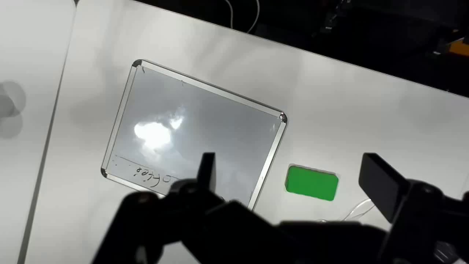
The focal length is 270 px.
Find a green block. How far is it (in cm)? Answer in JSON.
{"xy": [311, 182], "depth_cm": 57.2}
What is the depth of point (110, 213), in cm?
63.8
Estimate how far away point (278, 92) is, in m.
0.571
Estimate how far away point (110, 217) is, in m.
0.640
